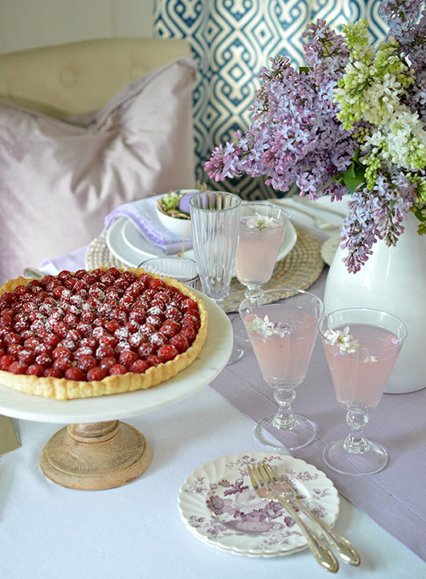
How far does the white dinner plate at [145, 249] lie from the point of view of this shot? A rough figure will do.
Roughly 1.4m from the viewpoint.
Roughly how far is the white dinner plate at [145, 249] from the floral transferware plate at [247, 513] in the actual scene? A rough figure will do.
They're about 0.6m apart.
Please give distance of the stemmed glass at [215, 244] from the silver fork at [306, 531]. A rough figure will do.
Roughly 0.4m in a straight line.
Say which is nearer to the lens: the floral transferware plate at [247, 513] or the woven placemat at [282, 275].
The floral transferware plate is closer.
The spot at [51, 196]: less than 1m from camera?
No
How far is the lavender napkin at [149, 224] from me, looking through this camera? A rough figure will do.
Looks like 1.5m.
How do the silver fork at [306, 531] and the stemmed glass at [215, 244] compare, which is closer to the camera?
Looks like the silver fork.
